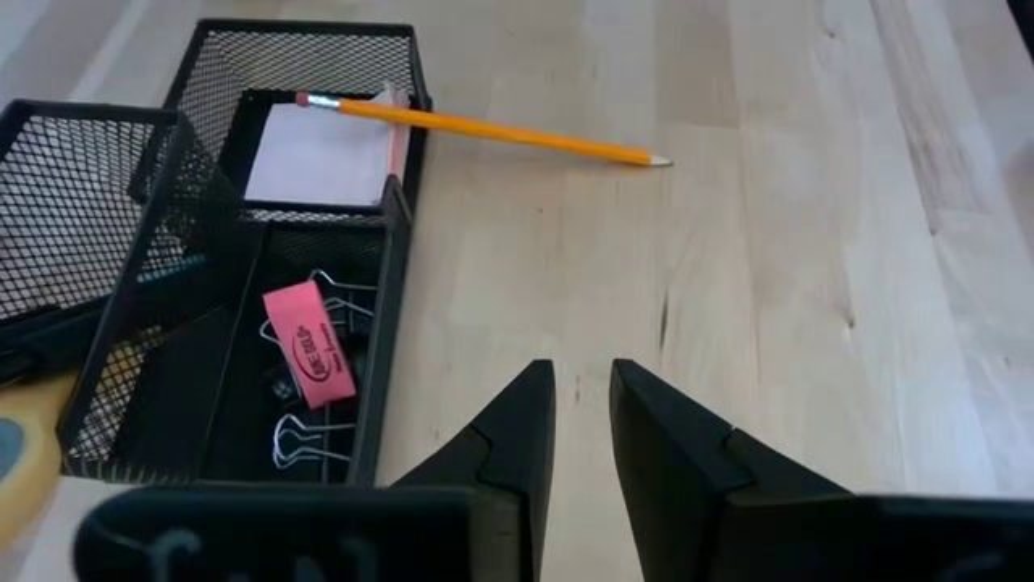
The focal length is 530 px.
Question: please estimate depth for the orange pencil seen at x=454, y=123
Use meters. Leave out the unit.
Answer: 0.255

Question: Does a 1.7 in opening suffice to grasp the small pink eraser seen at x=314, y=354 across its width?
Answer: yes

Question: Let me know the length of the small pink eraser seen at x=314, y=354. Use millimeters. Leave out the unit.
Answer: 47

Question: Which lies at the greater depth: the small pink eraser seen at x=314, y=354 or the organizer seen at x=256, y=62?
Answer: organizer

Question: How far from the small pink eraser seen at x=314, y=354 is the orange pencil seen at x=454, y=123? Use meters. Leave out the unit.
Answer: 0.129

